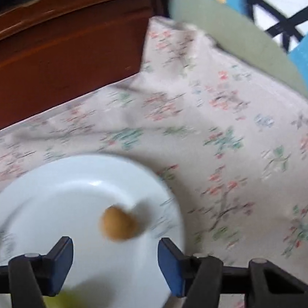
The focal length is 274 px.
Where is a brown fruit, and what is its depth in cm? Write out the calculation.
Pixel: (119, 223)
Edges: (102, 216), (137, 235)
Apparent size = sqrt((137 - 102)^2 + (235 - 216)^2) = 40 px
Physical size: about 3.2 cm
Depth = focal length * physical size / apparent size = 274 * 3.2 / 40 = 21.9 cm
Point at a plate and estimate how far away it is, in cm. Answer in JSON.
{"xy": [51, 197], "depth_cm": 27.2}
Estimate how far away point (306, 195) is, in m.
0.176
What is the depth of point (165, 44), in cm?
28.8
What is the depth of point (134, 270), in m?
0.200
